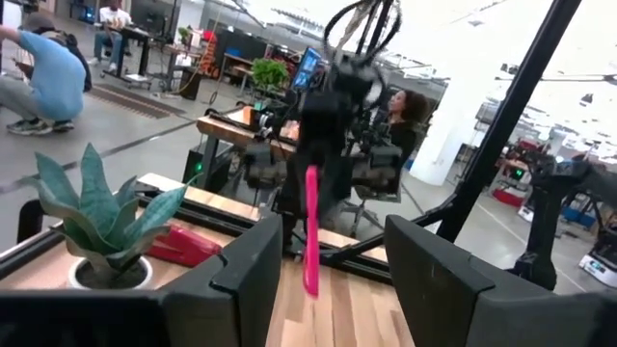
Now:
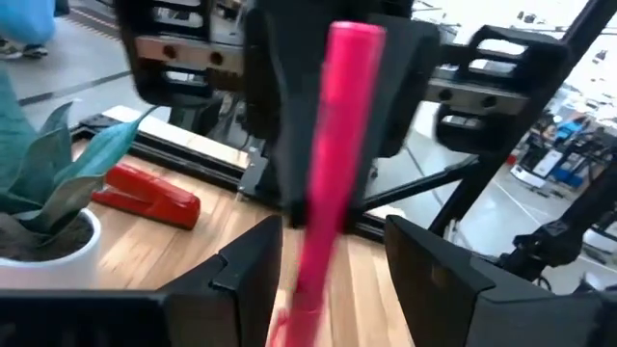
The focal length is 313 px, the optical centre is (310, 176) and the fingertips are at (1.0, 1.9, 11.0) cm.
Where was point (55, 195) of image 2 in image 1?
[130, 241]
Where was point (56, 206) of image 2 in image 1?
[130, 250]
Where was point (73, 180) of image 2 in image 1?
[141, 231]
